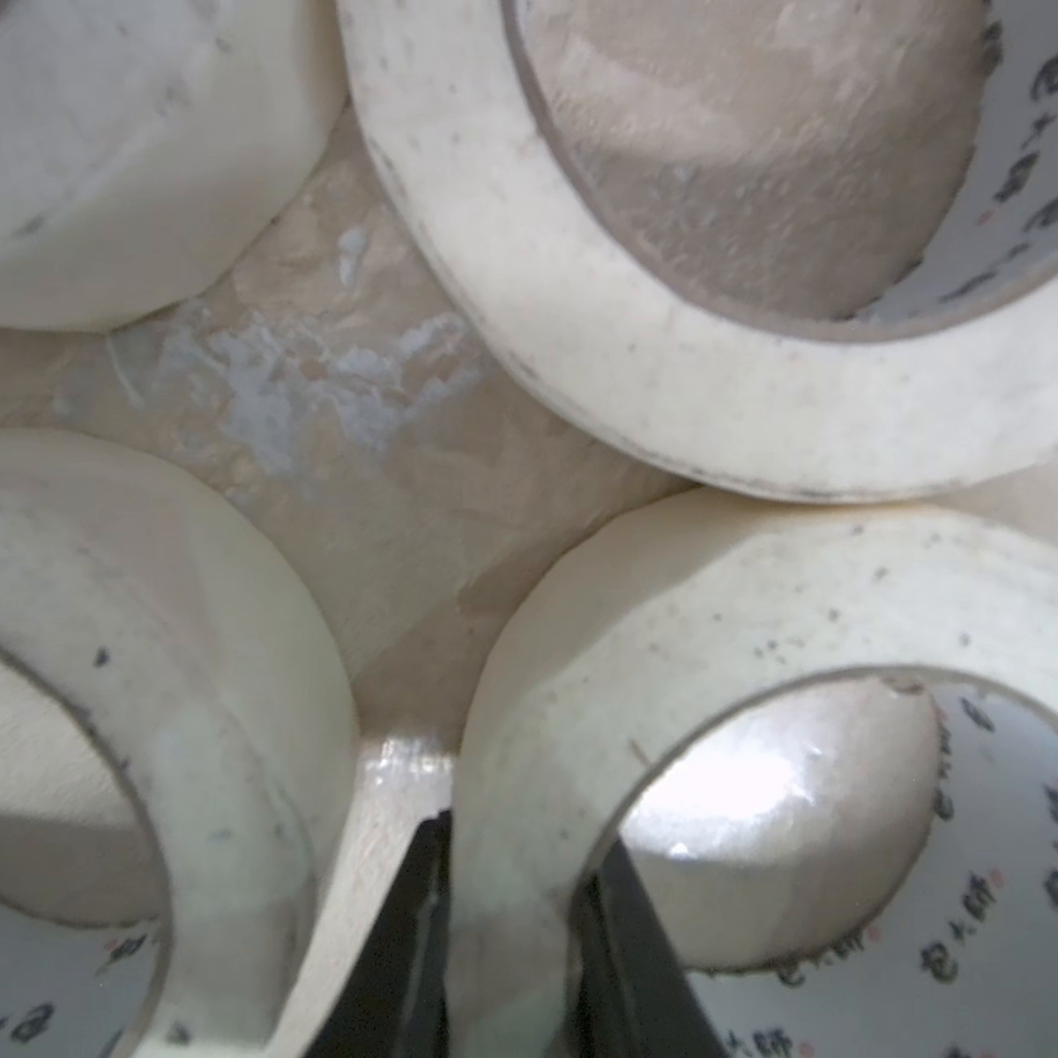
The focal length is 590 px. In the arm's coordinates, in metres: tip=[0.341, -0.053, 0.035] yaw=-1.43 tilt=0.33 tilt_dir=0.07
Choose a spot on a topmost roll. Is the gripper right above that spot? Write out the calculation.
Topmost roll: pixel (15, 163)
Where the gripper would land: (524, 849)
Gap right in the picture ≈ -0.055 m
Gap up in the picture ≈ 0.091 m
Picture right, in the arm's axes = (cos(yaw), sin(yaw)) = (cos(-1.43), sin(-1.43)) = (0.140, -0.990)
Picture up, in the arm's axes = (-sin(yaw), cos(yaw)) = (0.990, 0.140)
Move = gap right × picture right + gap up × picture up = -0.055 × (0.140, -0.990) + 0.091 × (0.990, 0.140) = (0.082, 0.067) m
Target = tip + move = (0.341, -0.053) + (0.082, 0.067) = (0.423, 0.014) m
Length of the move = √(0.082² + 0.067²) = 0.106 m
Lined up (within 0.02 m)? 0.106 ≥ 0.02, so no
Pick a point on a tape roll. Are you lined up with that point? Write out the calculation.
Tape roll: pixel (715, 600)
Where the gripper would land: (524, 849)
Gap right in the picture ≈ 0.024 m
Gap up in the picture ≈ 0.043 m
Picture right, in the arm's axes = (cos(yaw), sin(yaw)) = (cos(-1.43), sin(-1.43)) = (0.140, -0.990)
Picture up, in the arm's axes = (-sin(yaw), cos(yaw)) = (0.990, 0.140)
Move = gap right × picture right + gap up × picture up = 0.024 × (0.140, -0.990) + 0.043 × (0.990, 0.140) = (0.046, -0.018) m
Target = tip + move = (0.341, -0.053) + (0.046, -0.018) = (0.387, -0.071) m
Length of the move = √(0.046² + (-0.018)²) = 0.049 m
Lined up (within 0.02 m)? 0.049 ≥ 0.02, so no
